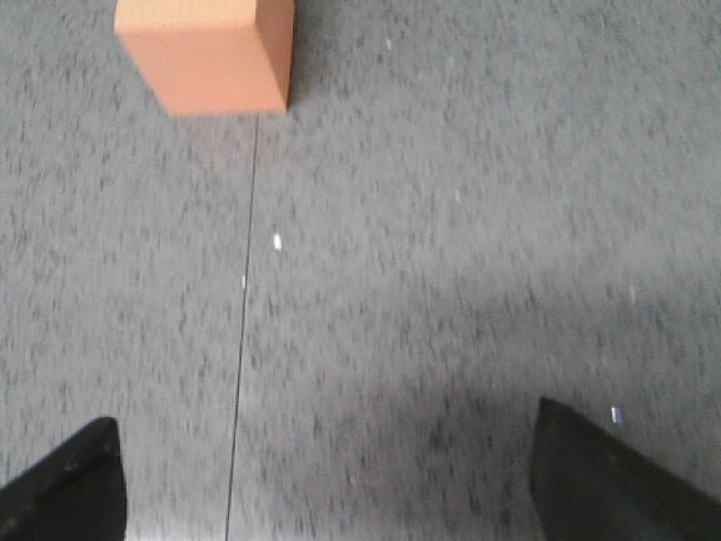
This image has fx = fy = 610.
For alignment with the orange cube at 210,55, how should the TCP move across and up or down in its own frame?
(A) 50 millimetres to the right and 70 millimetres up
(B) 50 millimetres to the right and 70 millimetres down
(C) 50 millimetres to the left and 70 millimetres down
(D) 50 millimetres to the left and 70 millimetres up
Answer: D
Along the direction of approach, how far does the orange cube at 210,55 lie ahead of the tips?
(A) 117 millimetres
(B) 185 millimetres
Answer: B
